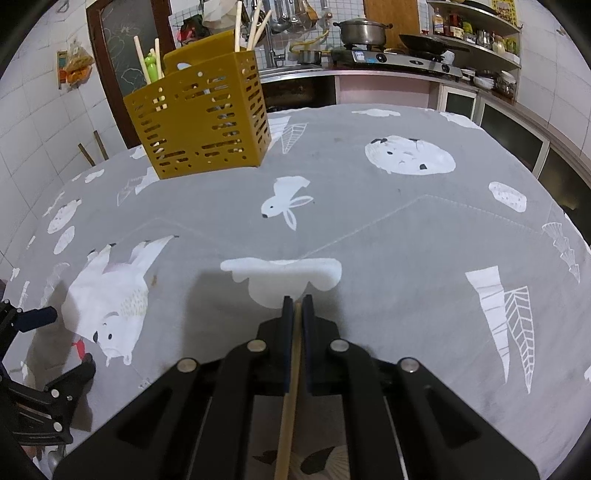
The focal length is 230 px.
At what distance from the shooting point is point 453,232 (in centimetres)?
14.6

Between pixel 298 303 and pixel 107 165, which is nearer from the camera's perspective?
pixel 298 303

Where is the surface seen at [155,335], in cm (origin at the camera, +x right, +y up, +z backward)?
(-9.3, -6.2, -12.1)

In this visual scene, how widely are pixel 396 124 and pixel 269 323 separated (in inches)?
12.52

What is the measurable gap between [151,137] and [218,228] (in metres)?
0.17

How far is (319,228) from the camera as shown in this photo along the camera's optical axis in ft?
0.54

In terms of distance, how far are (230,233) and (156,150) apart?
0.17m

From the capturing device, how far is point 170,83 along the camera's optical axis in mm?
163

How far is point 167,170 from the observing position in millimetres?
251

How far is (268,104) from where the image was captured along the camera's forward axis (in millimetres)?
898

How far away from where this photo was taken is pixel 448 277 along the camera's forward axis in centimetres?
12.4

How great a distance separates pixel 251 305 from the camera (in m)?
0.13

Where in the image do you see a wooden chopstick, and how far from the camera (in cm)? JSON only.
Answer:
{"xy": [290, 398], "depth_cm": 9.1}

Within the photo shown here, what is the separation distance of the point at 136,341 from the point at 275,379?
0.385ft

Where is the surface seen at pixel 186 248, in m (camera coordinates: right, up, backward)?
(-0.088, -0.005, -0.168)

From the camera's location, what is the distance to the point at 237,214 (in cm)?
18.6

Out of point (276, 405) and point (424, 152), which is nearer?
point (276, 405)

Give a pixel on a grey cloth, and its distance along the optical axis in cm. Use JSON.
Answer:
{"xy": [369, 229], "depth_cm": 15.9}

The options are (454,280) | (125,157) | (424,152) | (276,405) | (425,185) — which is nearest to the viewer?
(276,405)

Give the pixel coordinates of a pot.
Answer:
[364, 31]
